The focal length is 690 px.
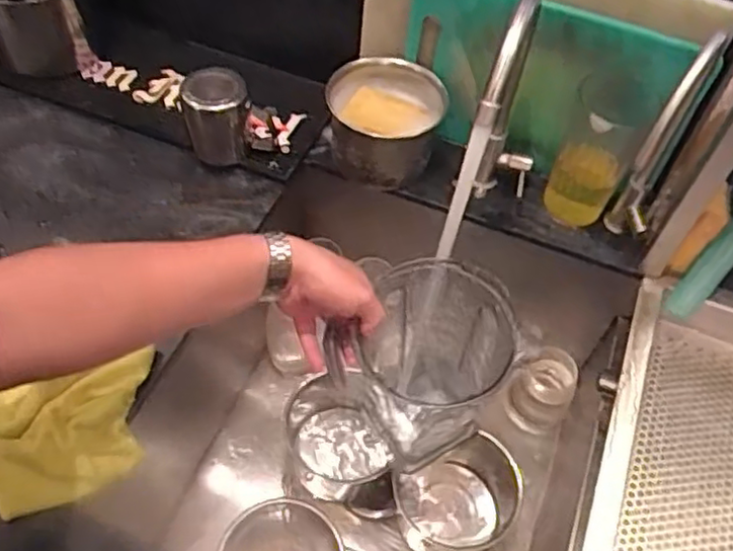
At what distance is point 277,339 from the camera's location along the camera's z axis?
996 millimetres

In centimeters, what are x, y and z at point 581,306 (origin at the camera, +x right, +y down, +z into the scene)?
(30.0, 4.3, 96.0)

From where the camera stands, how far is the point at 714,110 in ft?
2.387

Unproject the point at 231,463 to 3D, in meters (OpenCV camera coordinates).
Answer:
(-0.185, 0.258, 0.944)

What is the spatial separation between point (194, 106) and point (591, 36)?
0.428 metres

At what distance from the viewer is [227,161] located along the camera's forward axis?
2.730 ft

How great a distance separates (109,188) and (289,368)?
1.237ft

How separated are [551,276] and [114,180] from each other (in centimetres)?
57.4

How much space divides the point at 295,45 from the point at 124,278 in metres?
0.507

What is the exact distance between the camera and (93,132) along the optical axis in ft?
2.769

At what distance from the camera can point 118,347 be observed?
0.514 metres

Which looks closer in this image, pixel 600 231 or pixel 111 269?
pixel 111 269

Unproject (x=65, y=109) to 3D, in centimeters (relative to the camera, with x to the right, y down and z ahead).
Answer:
(-37.5, -20.6, 85.7)

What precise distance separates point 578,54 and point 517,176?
0.509 ft

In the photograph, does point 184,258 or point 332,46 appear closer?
point 184,258

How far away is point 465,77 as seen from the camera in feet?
2.686

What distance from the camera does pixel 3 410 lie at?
0.610 meters

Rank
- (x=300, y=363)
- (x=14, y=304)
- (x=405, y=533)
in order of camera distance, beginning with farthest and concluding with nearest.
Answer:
(x=300, y=363), (x=405, y=533), (x=14, y=304)

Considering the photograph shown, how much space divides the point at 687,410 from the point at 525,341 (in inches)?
10.72

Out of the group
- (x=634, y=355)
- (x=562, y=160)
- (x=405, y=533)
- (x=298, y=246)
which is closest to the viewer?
(x=298, y=246)

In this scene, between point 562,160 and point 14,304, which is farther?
point 562,160

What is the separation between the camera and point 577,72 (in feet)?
2.472

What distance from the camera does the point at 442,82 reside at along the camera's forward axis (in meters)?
0.834
